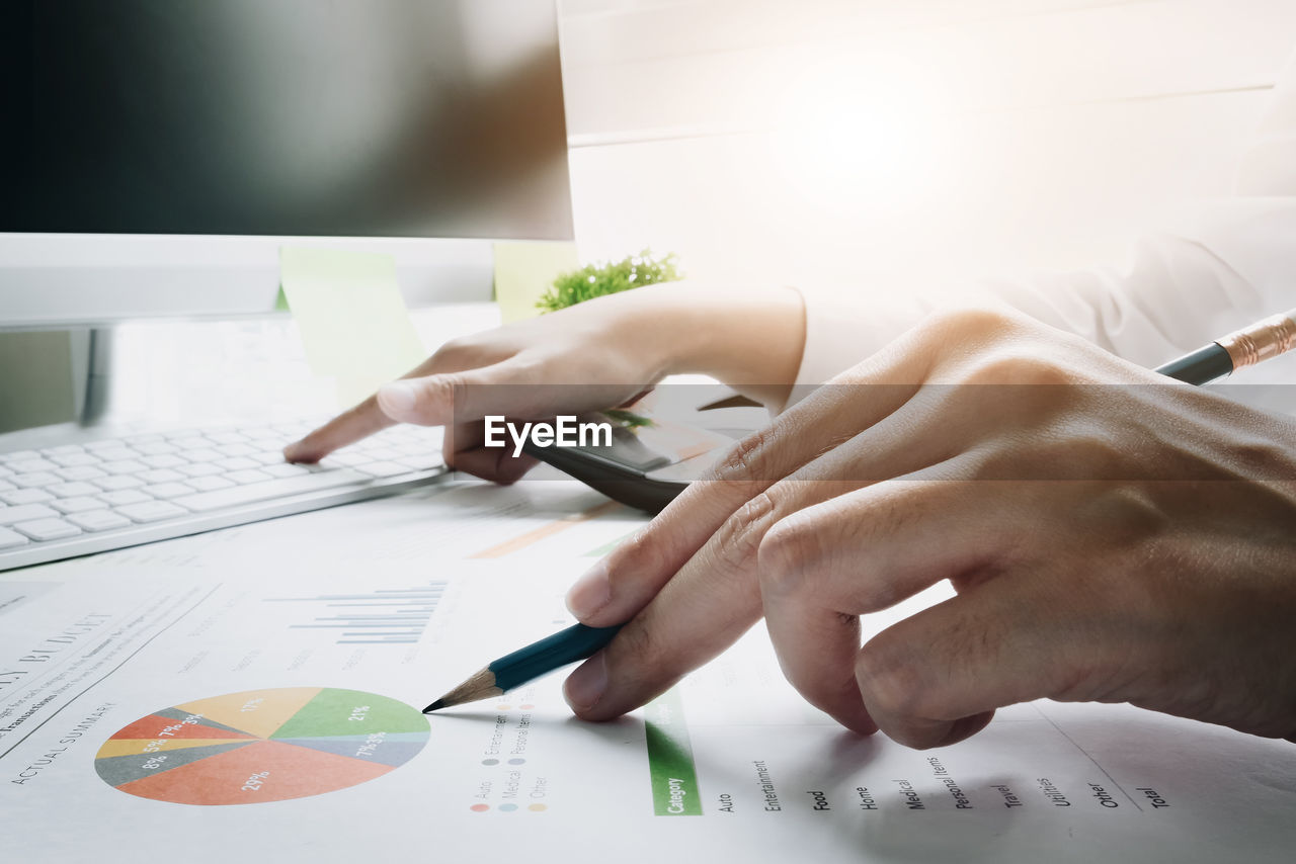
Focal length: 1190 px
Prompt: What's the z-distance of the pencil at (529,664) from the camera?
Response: 0.233 m

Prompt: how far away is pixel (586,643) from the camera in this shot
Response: 0.239 m

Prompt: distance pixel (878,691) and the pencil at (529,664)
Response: 0.068 m

